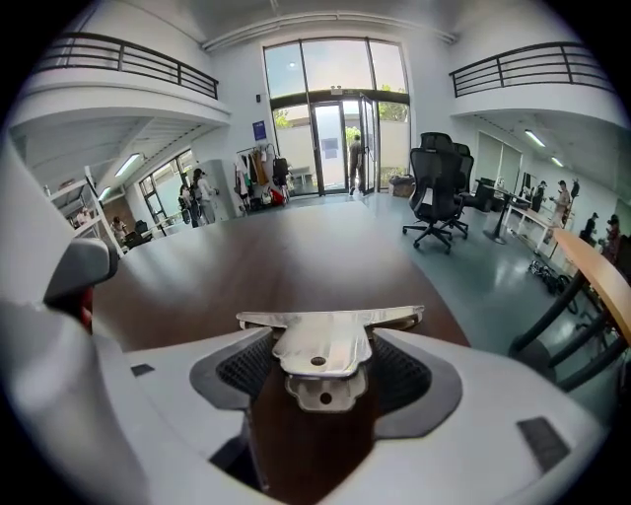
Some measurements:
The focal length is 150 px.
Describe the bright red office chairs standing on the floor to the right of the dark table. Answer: The office chairs there are black, not red.
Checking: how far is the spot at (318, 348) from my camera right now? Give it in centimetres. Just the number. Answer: 7.6
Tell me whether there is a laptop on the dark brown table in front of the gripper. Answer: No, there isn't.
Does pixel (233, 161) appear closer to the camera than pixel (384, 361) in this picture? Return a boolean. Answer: False
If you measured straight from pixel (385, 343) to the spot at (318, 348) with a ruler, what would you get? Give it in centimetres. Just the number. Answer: 3.6
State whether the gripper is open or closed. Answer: Mostly closed
